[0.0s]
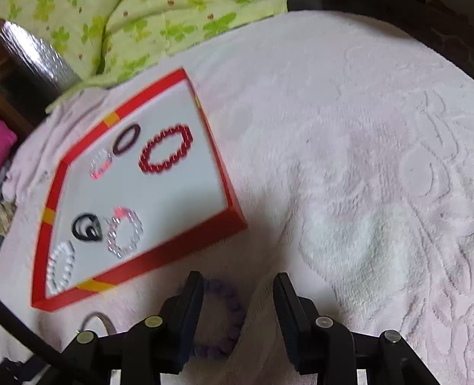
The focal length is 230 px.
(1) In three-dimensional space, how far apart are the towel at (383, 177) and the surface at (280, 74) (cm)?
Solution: 18.6cm
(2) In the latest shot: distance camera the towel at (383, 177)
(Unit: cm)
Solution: 14.9cm
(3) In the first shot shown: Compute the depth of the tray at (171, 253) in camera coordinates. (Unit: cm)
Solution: 15.4cm
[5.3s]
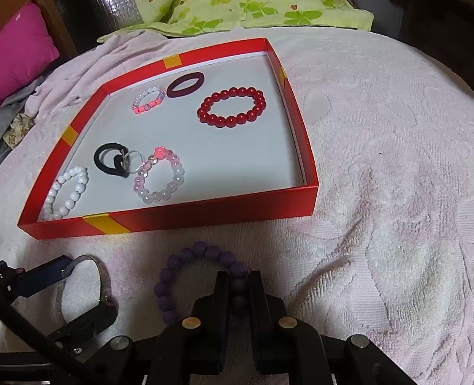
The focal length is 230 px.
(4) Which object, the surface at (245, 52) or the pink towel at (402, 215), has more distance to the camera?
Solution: The surface at (245, 52)
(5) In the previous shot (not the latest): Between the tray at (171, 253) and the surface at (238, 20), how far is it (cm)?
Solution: 54.9cm
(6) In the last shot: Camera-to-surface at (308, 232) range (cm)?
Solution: 13.3cm
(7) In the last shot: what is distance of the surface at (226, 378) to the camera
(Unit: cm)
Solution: 9.1cm
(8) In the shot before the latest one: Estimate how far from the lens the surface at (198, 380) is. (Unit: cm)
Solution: 11.2cm
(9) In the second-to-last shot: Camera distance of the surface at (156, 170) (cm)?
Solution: 22.4cm
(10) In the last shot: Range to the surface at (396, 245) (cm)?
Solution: 11.7cm
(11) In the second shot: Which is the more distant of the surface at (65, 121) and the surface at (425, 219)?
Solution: The surface at (65, 121)
